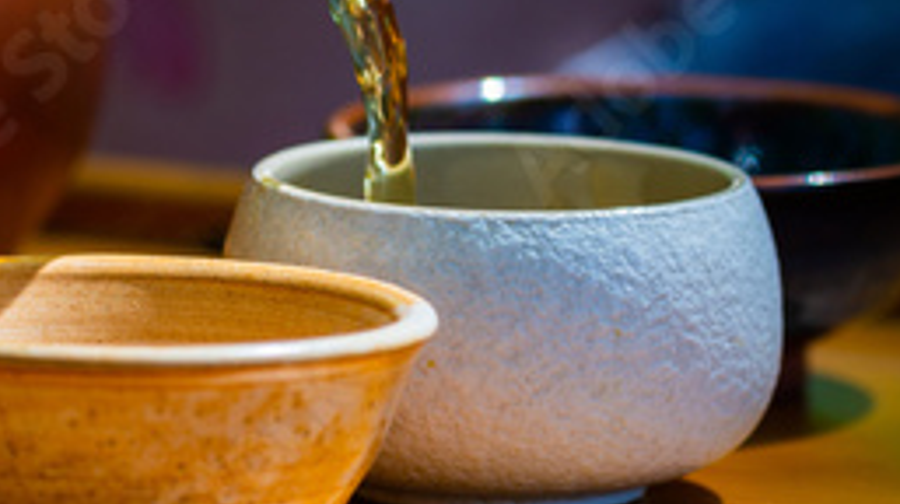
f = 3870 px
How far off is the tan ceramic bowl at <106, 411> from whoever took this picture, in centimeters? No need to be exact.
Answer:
44 centimeters
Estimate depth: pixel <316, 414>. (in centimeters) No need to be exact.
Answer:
44 centimeters
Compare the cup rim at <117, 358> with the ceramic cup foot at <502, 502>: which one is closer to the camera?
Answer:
the cup rim
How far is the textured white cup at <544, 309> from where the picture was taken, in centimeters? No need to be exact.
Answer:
48 centimeters
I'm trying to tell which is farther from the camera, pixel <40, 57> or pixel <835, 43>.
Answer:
pixel <835, 43>
